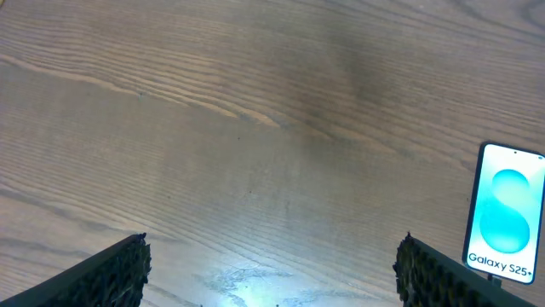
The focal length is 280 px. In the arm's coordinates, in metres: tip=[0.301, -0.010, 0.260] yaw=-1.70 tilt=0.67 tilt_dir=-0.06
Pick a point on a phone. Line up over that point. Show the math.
Phone: pixel (506, 209)
Spot straight below the gripper: (285, 224)
Error right in the picture ~ 0.269 m
Error up in the picture ~ 0.019 m
Picture right, in the arm's axes = (cos(yaw), sin(yaw)) = (cos(-1.70), sin(-1.70)) = (-0.129, -0.992)
Picture up, in the arm's axes = (-sin(yaw), cos(yaw)) = (0.992, -0.129)
Move = error right * picture right + error up * picture up = 0.269 * (-0.129, -0.992) + 0.019 * (0.992, -0.129) = (-0.016, -0.269) m
New position = tip + move = (0.301, -0.010) + (-0.016, -0.269) = (0.285, -0.279) m
Length of the move = sqrt((-0.016)**2 + (-0.269)**2) = 0.269 m
Lined up to begin with (within 0.02 m)? 0.269 >= 0.02, so no
